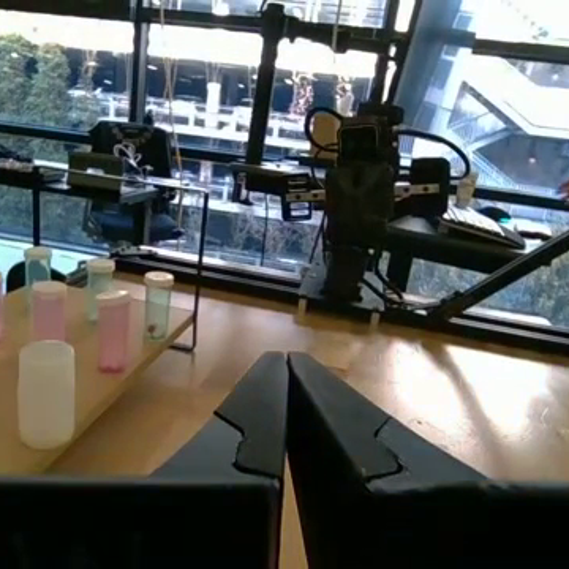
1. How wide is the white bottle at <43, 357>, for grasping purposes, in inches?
Around 1.3 inches
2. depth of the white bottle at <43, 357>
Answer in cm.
Around 31.0 centimetres
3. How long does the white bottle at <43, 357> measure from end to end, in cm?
Around 6.8 centimetres
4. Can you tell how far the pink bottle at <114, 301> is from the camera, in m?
Around 0.399 metres
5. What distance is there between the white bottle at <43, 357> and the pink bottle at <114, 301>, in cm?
Around 9.7 centimetres
